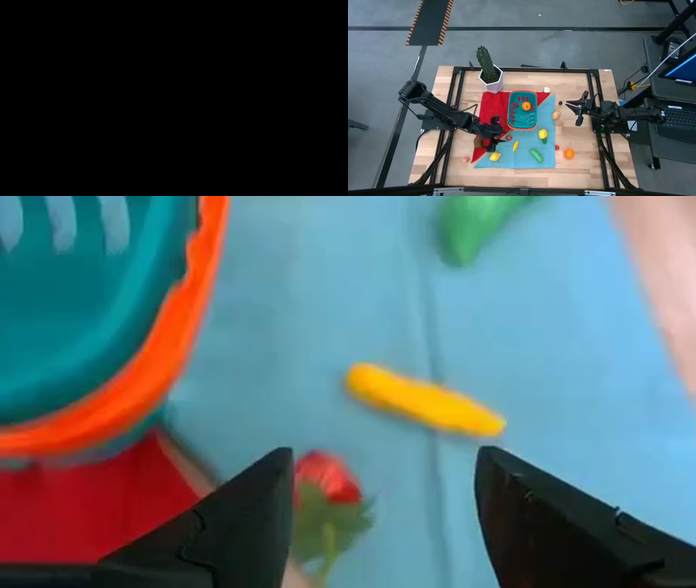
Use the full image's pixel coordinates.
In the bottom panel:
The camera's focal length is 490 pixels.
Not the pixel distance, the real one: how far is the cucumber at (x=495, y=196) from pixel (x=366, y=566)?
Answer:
18.0 centimetres
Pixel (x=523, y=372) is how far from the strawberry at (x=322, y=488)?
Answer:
11.1 centimetres
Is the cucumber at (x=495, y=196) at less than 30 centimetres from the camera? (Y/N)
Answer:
Y
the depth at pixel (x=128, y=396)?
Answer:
11.4 centimetres
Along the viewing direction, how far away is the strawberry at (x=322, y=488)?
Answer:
16.8 centimetres
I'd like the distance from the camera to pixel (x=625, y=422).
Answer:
21.7 centimetres
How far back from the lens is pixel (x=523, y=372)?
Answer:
22.3 centimetres
